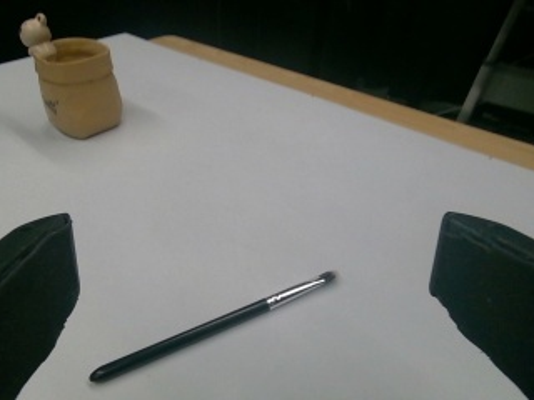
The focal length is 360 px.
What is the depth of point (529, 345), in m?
0.065
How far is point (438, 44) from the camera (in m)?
1.538
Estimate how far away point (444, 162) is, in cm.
33.5
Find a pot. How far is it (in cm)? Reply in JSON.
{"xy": [77, 85], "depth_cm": 33.2}
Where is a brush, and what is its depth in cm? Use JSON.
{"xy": [212, 327], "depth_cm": 20.1}
